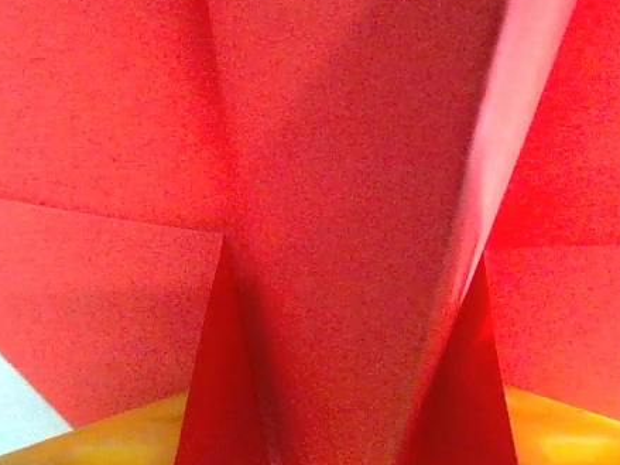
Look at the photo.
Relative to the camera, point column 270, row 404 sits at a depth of 9.6 cm.
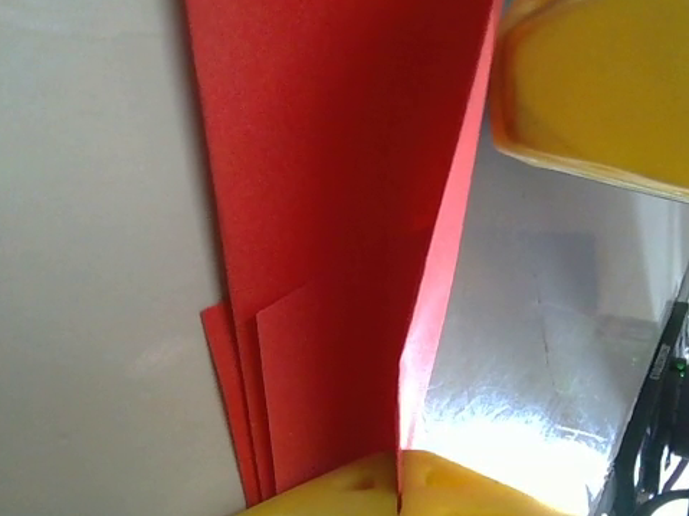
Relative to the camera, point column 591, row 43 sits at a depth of 6.2 cm.
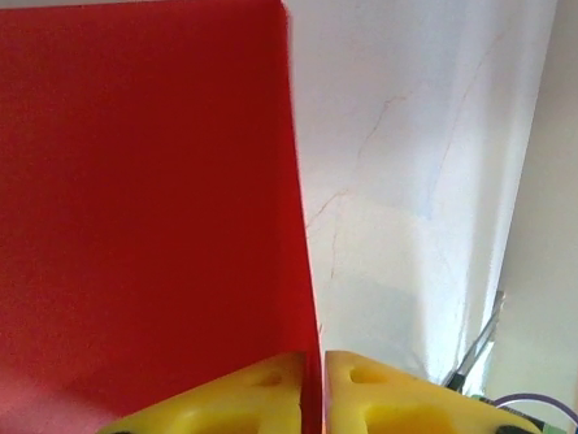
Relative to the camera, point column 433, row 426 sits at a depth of 7.1 cm.
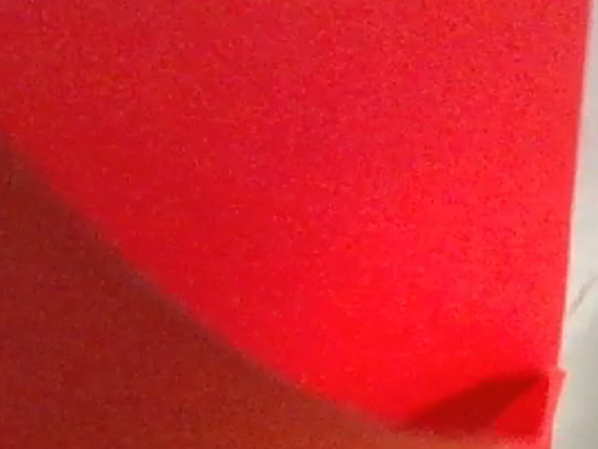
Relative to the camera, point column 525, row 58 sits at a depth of 8.5 cm.
